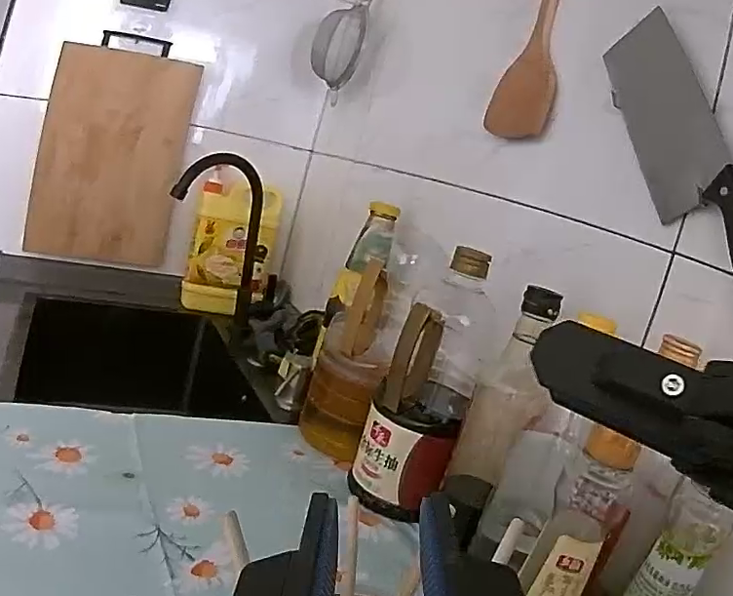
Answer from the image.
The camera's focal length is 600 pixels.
[INFO] depth reading for pixel <185, 56>: 37 inches
[INFO] depth reading for pixel <118, 573>: 14 inches
[INFO] depth reading for pixel <99, 50>: 34 inches
[INFO] depth reading for pixel <593, 128>: 20 inches
